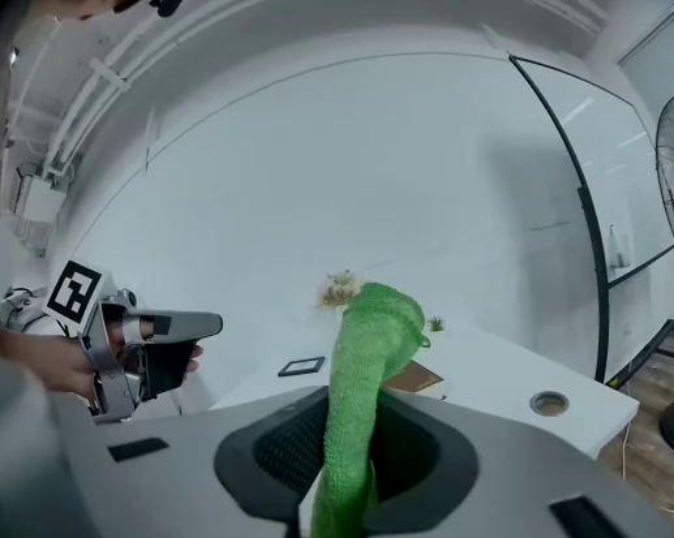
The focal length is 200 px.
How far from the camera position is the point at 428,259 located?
69.5 centimetres

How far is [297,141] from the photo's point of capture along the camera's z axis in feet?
2.716

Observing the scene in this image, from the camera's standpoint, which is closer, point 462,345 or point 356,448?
point 356,448

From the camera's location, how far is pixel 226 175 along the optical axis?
2.883ft

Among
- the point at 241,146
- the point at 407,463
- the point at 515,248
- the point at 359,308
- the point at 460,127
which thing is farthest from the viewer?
the point at 241,146

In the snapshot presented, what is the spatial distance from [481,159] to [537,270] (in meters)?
0.543

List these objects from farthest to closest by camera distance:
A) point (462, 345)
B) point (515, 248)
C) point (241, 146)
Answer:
point (241, 146), point (515, 248), point (462, 345)

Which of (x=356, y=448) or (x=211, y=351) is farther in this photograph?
(x=211, y=351)

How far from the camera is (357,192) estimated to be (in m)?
0.763

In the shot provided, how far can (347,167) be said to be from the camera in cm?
77.9

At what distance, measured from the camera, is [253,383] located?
0.619 m

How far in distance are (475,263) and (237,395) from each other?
38.59 inches

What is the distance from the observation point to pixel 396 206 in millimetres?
731

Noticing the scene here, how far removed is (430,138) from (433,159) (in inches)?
4.41

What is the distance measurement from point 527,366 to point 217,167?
4.615 ft

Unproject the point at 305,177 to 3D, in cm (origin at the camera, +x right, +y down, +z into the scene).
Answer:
(-13.5, -38.7, 80.5)

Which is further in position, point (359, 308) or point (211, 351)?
point (211, 351)

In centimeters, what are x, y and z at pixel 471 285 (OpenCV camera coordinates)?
(51.6, 5.7, 65.7)

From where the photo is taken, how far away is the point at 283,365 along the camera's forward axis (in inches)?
29.49

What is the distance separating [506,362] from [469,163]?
2.582ft

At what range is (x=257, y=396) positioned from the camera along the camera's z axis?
51.6 cm

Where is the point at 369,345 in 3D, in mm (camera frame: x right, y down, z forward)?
(15, 36, 87)

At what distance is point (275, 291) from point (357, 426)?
76.1cm
